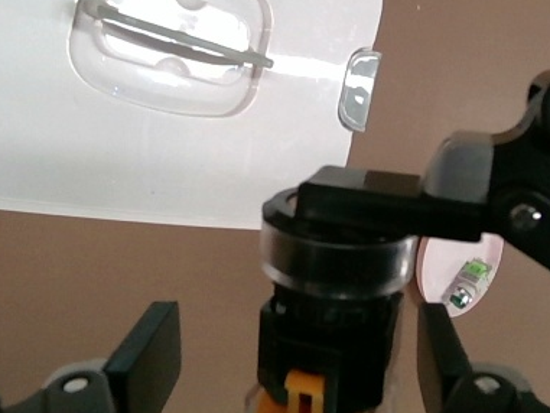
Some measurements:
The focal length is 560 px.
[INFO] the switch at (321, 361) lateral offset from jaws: 0.3 inches to the right
